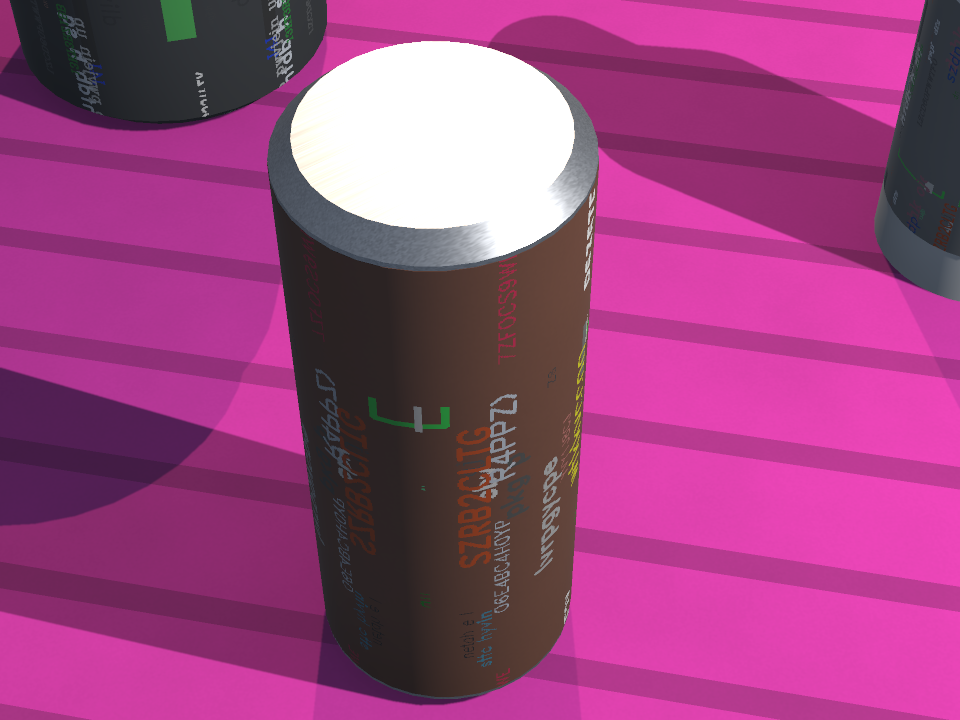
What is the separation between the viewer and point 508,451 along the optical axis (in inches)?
11.47

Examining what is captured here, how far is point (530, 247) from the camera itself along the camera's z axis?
25.7 cm

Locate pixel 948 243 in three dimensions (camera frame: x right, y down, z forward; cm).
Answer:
(11.5, -2.9, 41.6)

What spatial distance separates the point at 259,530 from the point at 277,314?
6.7cm

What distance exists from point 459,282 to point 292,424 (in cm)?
15.3

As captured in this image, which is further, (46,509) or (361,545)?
(46,509)

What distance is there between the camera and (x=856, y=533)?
0.38 metres

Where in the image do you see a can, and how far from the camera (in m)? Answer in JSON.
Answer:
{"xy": [439, 353], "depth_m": 0.268}

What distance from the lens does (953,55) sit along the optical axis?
1.255 feet

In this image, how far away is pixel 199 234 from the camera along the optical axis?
44.4 centimetres

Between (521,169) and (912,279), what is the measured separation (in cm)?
19.9

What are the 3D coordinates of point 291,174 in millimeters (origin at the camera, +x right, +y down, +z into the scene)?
(-29, -29, 263)

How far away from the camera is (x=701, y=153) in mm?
465

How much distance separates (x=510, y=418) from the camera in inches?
11.22

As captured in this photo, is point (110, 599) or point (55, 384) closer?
point (110, 599)

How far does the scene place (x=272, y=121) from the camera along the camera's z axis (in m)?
0.47

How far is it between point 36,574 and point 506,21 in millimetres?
224

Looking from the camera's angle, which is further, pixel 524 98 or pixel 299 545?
pixel 299 545
